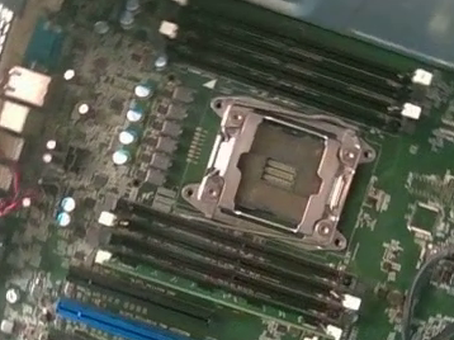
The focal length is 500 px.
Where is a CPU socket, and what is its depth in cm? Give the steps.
Location: (280, 171)
Edges: (214, 150), (348, 192)
Span in pixels = √((348 − 214)² + (192 − 150)²) = 140 px
Actual span ≈ 8.5 cm
Distance = focal length × actual span ÷ span in pixels = 500 × 8.5 ÷ 140 = 30.4 cm
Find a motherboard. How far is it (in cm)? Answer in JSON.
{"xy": [246, 174], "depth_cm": 30.2}
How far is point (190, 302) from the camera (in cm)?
30.6
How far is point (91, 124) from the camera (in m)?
0.31
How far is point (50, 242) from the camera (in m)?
0.31
